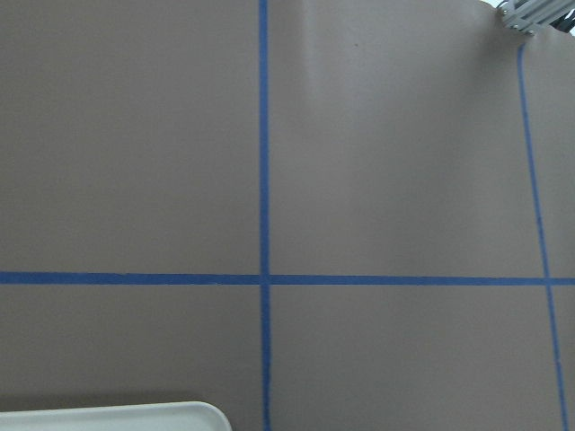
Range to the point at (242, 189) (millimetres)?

About 433 mm.

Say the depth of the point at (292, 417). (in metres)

About 0.420 m.

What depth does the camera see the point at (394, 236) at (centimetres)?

About 50.1 cm.

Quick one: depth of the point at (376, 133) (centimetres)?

About 51.2 cm.

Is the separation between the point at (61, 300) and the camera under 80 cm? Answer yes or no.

Yes.

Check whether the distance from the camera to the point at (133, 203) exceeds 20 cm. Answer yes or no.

Yes.

